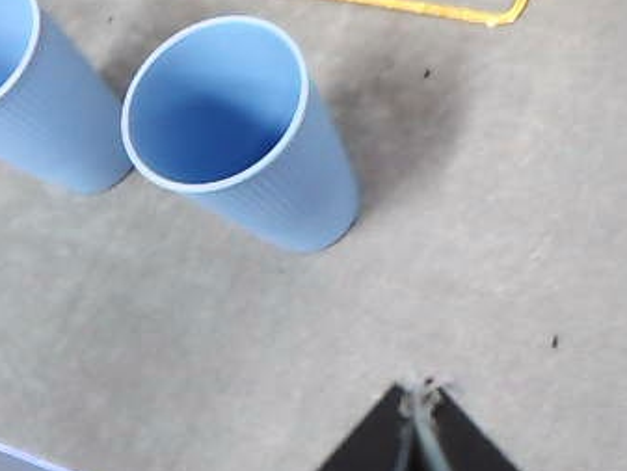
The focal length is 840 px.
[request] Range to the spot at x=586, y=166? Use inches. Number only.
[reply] 15.7
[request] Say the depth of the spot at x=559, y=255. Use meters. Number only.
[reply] 0.387
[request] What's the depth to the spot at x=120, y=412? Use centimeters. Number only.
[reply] 44.0
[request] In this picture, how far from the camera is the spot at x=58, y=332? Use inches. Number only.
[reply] 18.6
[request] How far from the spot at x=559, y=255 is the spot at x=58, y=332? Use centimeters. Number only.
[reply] 26.8
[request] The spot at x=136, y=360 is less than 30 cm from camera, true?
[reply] No.
